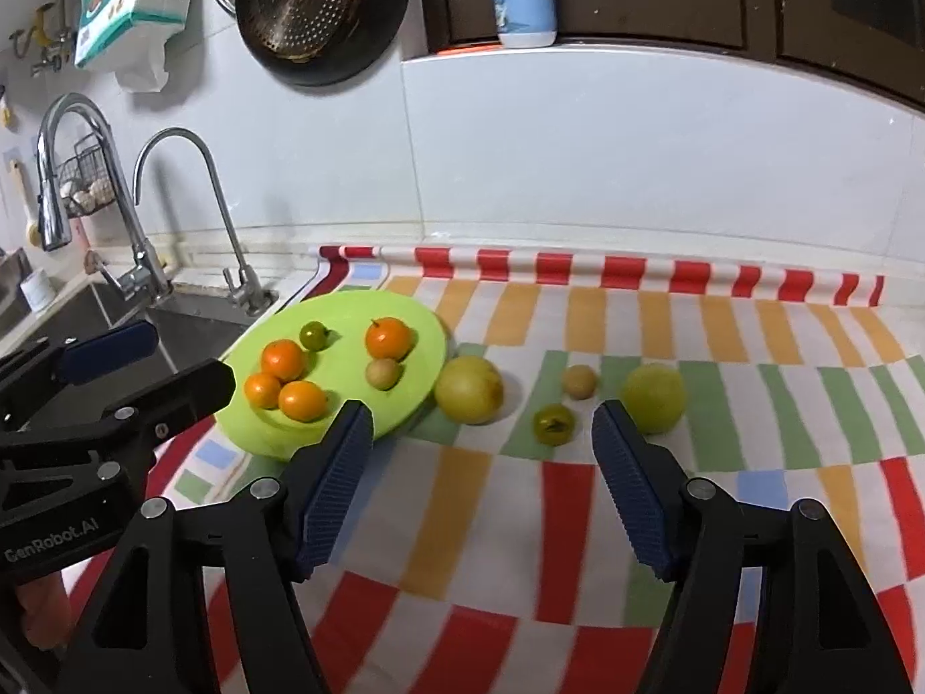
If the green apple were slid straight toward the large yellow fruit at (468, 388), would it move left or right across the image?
left
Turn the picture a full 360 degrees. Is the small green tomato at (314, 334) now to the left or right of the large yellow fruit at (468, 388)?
left
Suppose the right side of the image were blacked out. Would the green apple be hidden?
yes
